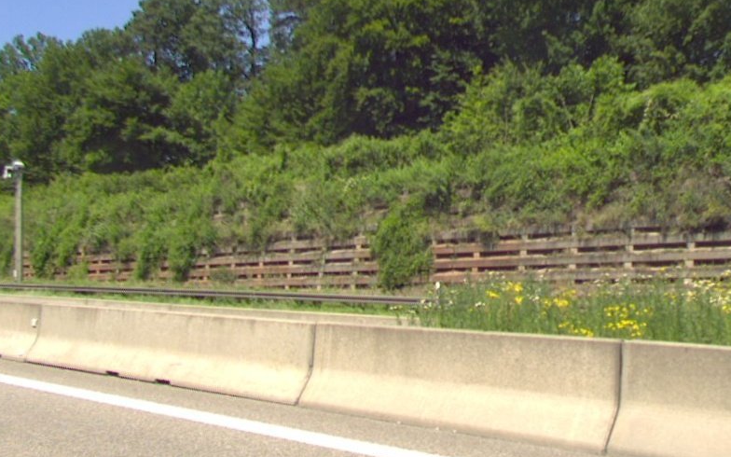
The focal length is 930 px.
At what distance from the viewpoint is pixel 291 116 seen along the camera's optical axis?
74.6 meters

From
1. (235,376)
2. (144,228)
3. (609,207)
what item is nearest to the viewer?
(235,376)

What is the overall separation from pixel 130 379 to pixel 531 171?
2701 centimetres

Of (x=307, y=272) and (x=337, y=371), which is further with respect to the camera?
(x=307, y=272)

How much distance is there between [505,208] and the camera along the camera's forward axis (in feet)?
122

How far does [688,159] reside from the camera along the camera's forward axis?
31622 millimetres

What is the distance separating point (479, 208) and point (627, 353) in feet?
104

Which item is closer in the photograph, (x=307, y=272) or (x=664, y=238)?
(x=664, y=238)

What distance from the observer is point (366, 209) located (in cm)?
4306

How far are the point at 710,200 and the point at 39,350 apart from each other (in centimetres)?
2342

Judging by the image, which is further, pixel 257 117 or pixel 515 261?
pixel 257 117

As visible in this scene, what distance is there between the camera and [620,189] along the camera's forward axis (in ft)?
110

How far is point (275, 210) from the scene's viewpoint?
48.2m

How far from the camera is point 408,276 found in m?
40.0

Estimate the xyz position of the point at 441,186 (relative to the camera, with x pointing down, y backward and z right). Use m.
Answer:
(-1.75, -39.75, 3.32)

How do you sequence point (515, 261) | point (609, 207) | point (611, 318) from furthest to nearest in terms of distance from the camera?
point (515, 261)
point (609, 207)
point (611, 318)

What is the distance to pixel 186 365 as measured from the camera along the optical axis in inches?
423

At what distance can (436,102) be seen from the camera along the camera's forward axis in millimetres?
68604

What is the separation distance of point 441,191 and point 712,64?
2115 cm

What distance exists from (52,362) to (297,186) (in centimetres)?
3502

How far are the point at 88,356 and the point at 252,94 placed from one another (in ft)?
224

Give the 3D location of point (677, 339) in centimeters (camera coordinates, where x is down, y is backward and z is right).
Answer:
(82, -693, 239)

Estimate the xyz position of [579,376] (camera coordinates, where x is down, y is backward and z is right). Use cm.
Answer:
(109, -690, 162)
